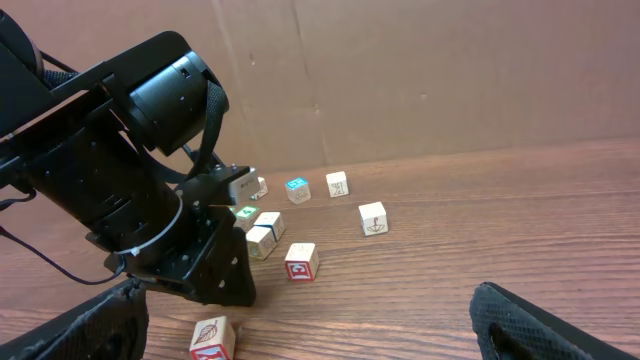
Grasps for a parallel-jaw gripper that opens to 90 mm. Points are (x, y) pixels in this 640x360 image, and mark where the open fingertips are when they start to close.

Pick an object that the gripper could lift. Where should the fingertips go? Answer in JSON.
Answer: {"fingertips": [[354, 228], [393, 221]]}

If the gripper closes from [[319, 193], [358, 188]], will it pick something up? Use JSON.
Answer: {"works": true}

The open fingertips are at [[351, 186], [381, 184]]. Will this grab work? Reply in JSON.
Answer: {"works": false, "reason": "finger_hits_object"}

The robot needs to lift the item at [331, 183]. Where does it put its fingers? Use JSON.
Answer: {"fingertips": [[323, 192], [353, 186]]}

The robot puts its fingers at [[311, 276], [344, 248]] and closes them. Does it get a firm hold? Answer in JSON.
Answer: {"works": false, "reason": "finger_hits_object"}

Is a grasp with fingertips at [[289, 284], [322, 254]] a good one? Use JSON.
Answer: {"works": true}

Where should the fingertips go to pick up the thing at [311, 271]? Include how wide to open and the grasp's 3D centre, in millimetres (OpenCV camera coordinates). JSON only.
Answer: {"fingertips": [[283, 265], [327, 267]], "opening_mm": 57, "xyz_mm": [-14, 104, 381]}

